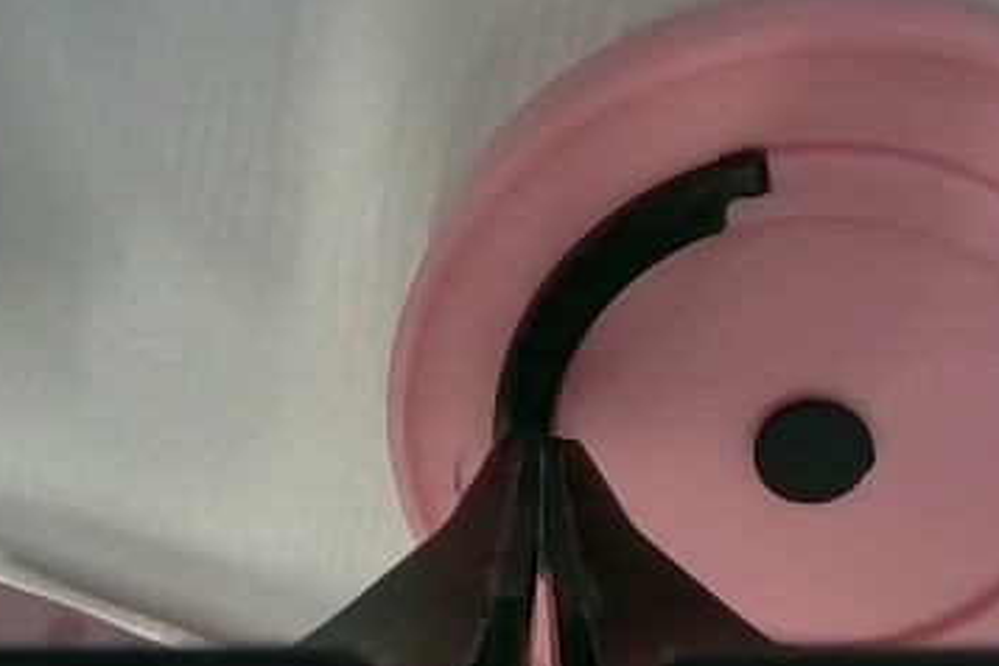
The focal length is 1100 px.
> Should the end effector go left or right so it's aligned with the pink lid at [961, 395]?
Right
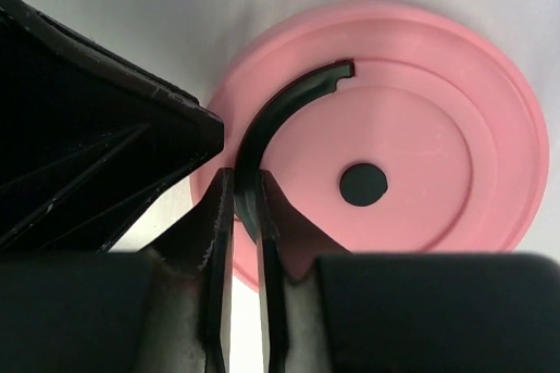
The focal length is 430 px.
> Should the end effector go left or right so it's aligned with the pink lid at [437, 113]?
Right
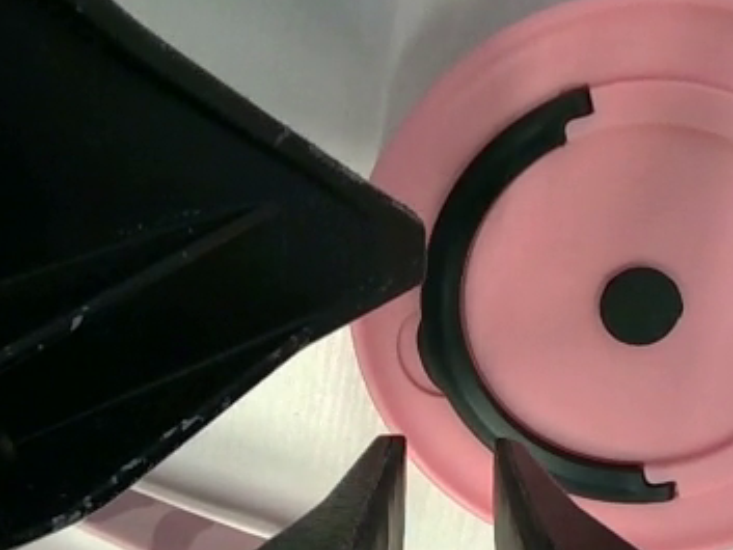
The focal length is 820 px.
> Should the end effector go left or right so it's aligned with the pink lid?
Right
